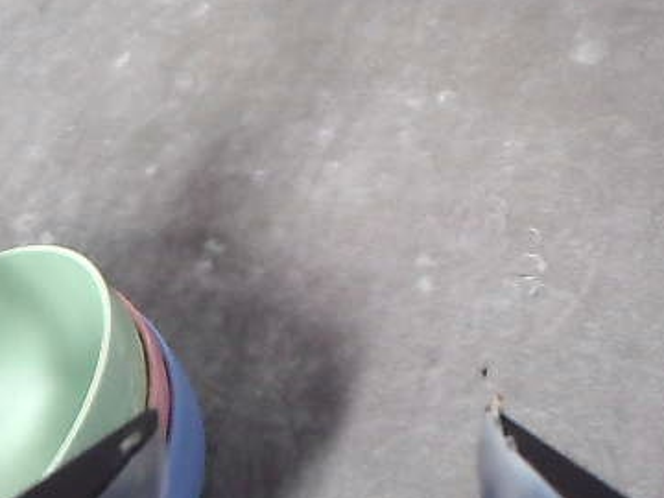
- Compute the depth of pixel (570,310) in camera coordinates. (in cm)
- around 36.0 cm
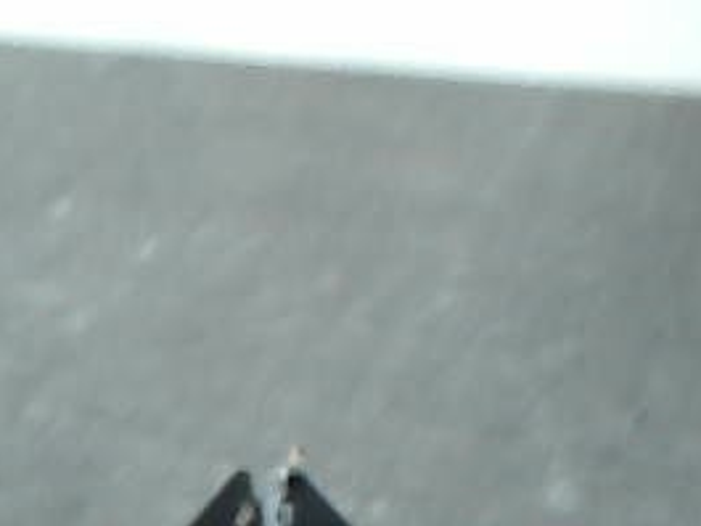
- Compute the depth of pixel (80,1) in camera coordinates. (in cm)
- around 89.6 cm
